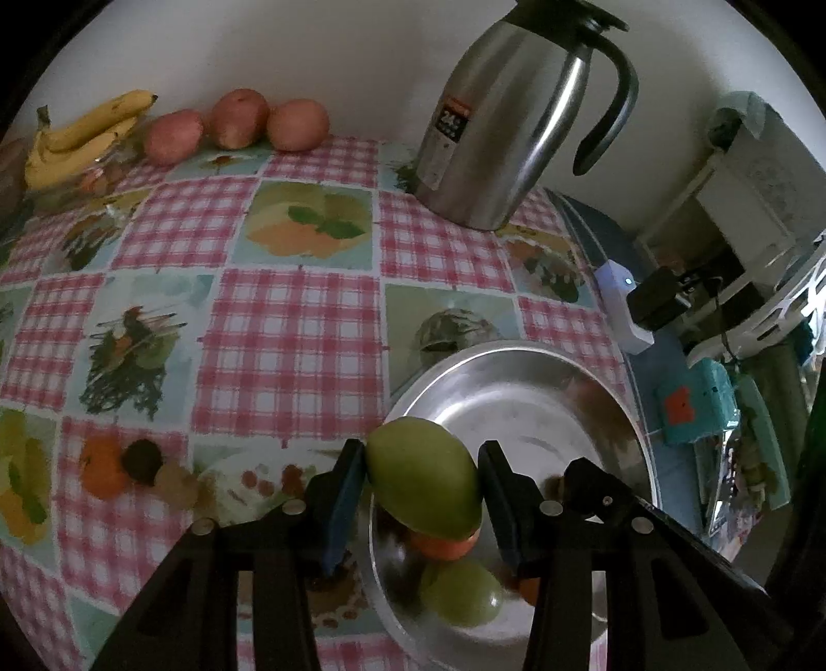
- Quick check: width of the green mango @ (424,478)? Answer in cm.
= 3.7
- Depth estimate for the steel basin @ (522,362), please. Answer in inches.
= 8.4
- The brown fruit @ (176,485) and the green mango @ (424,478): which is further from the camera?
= brown fruit
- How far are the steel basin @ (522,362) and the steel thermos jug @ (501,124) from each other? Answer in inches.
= 7.9
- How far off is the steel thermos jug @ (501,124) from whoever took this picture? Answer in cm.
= 20.6
